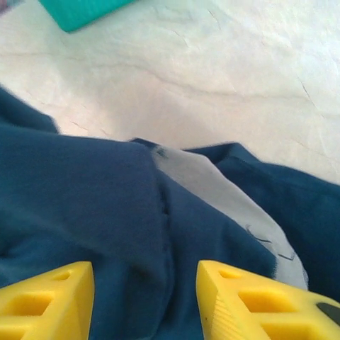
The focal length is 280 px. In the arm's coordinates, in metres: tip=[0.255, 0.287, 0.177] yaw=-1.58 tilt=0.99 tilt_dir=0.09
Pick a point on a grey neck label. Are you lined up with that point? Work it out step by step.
Grey neck label: pixel (221, 191)
Where the gripper would land if lowered vertically: (174, 310)
Offset right in the image ≈ 0.046 m
Offset up in the image ≈ 0.081 m
Image right, in the arm's axes = (cos(yaw), sin(yaw)) = (cos(-1.58), sin(-1.58)) = (-0.009, -1.000)
Image up, in the arm's axes = (-sin(yaw), cos(yaw)) = (1.000, -0.009)
Move = offset right × image right + offset up × image up = 0.046 × (-0.009, -1.000) + 0.081 × (1.000, -0.009) = (0.081, -0.047) m
New position = tip + move = (0.255, 0.287) + (0.081, -0.047) = (0.336, 0.240) m
Distance to move = √(0.081² + (-0.047)²) = 0.094 m
Lined up (within 0.02 m)? 0.094 ≥ 0.02, so no
